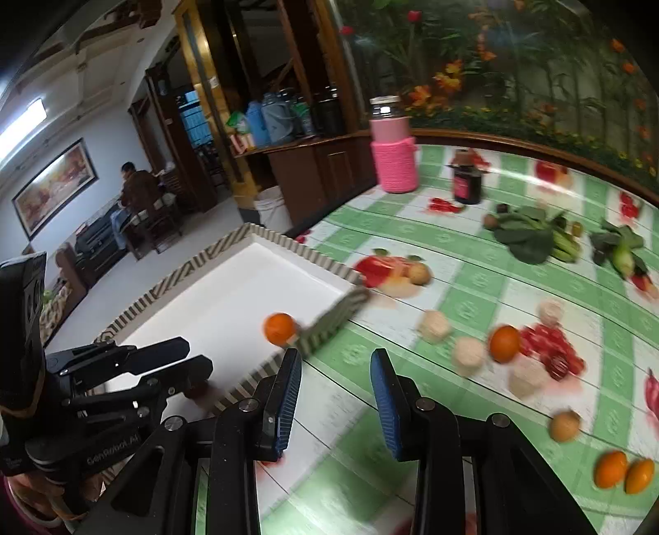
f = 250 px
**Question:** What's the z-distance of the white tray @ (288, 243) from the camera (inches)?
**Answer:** Around 12.2 inches.

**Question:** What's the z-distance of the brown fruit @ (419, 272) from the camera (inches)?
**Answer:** Around 9.9 inches.

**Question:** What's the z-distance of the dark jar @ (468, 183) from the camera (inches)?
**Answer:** Around 13.5 inches.

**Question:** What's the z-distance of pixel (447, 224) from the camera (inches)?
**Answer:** Around 13.2 inches.

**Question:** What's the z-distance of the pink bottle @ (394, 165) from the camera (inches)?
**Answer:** Around 15.7 inches.

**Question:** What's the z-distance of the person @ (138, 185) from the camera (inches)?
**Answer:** Around 85.4 inches.

